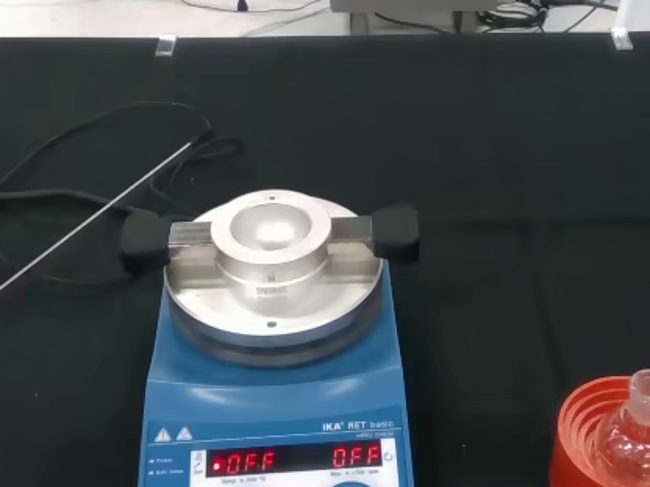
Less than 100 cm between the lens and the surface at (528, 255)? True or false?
true

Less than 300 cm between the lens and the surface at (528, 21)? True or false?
true

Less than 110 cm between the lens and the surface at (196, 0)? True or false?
false

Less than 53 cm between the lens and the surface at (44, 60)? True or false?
false

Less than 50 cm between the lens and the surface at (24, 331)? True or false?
false

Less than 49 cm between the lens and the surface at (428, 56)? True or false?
false

